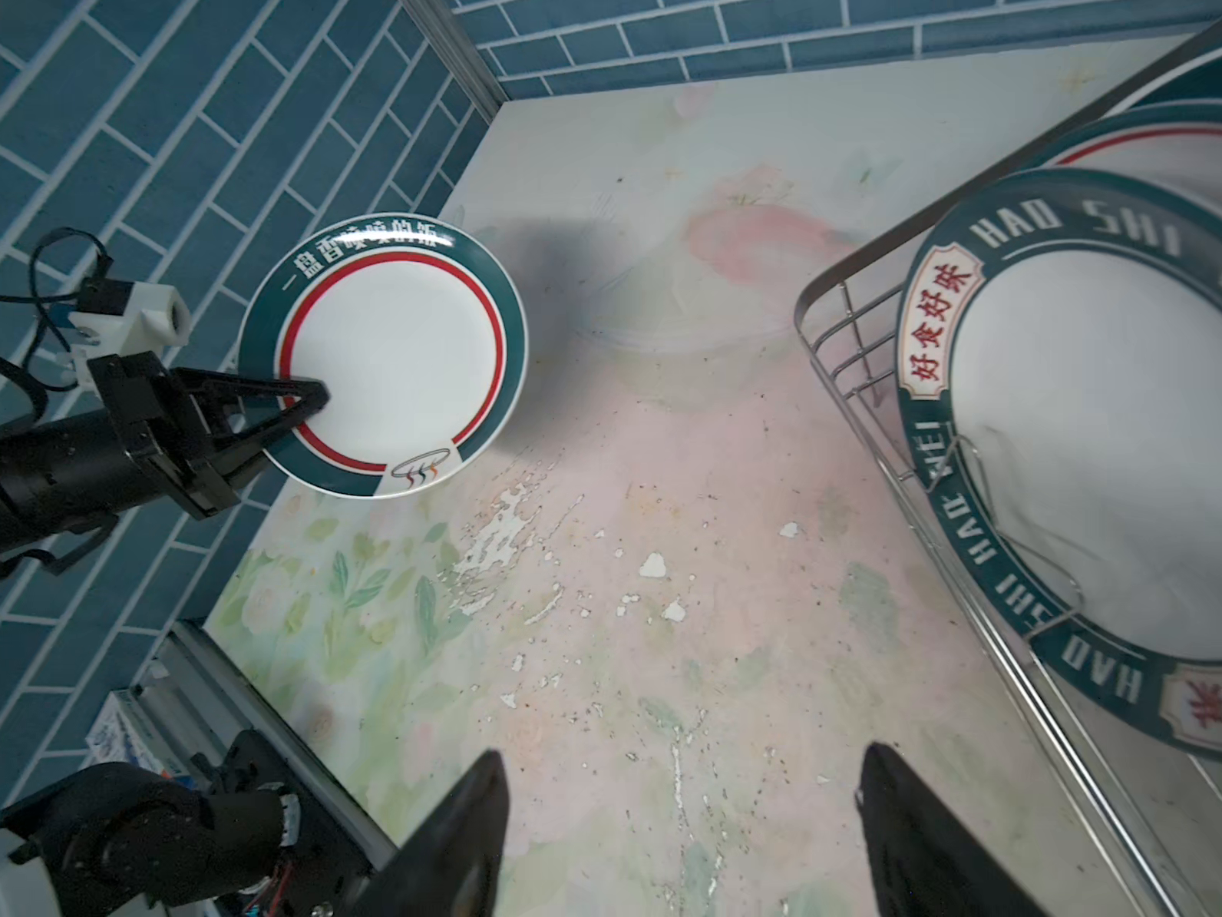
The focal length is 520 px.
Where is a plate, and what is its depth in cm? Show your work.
Pixel: (385, 310)
Edges: (341, 223), (430, 484)
Size in pixels = √((430 - 341)² + (484 - 223)²) = 276 px
Real size ≈ 18.6 cm
Distance = focal length · real size / size in pixels = 520 · 18.6 / 276 = 35.0 cm
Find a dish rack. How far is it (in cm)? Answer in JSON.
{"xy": [1214, 838], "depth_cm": 22.6}
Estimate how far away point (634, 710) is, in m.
0.347
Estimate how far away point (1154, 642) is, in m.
0.196
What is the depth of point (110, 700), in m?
0.544
